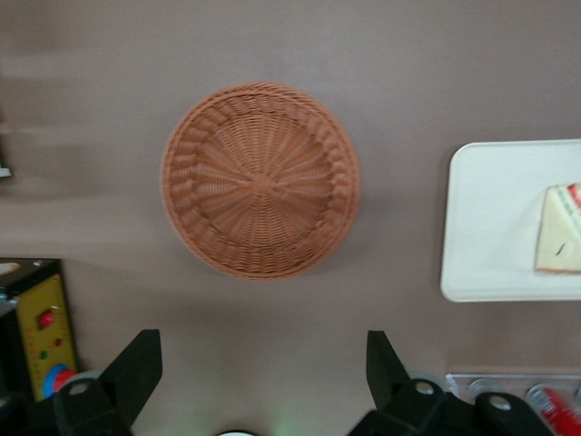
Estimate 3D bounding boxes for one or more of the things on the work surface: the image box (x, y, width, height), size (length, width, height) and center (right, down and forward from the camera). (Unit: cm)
- round wicker basket: [162, 83, 198, 198], [28.3, 28.2, 5.9], [-4.4, -5.0, 54.4] cm

